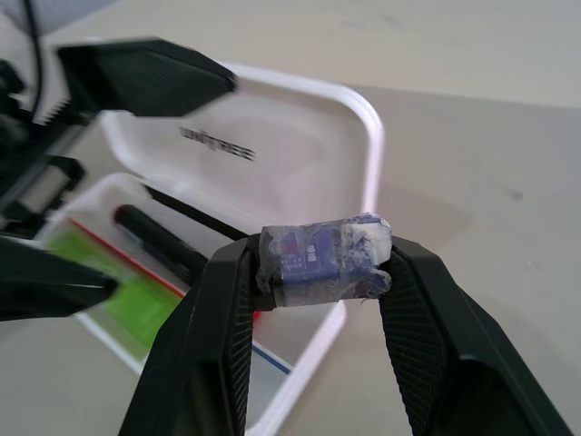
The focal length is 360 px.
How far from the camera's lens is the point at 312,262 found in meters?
0.084

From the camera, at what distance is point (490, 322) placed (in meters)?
0.064

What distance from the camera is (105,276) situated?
0.109m

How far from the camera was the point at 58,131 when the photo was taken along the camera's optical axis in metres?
0.149

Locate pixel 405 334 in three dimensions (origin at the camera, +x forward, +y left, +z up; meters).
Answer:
(0.076, -0.026, -0.025)

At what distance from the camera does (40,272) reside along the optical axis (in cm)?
9.8

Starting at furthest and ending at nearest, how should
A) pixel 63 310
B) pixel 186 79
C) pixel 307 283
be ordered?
pixel 186 79 → pixel 63 310 → pixel 307 283

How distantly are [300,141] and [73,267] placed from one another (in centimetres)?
10.6

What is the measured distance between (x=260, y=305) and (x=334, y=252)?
0.023 m

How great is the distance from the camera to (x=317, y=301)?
0.087 m

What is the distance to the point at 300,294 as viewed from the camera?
8.5 centimetres

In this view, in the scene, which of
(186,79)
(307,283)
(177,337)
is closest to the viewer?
(177,337)

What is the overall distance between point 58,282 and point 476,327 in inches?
4.12

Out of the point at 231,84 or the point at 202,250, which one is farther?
the point at 202,250

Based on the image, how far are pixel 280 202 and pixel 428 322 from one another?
14.5 cm

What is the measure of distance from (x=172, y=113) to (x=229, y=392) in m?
0.125

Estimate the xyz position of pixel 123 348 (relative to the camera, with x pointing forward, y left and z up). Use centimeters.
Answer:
(19.0, 8.7, -7.0)

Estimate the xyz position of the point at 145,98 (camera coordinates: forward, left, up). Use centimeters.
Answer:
(14.8, 5.8, 5.0)

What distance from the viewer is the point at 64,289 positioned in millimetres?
102

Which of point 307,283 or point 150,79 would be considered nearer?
point 307,283

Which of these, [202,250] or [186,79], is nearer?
[186,79]

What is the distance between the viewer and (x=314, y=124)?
157 millimetres

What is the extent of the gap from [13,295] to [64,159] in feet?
0.243
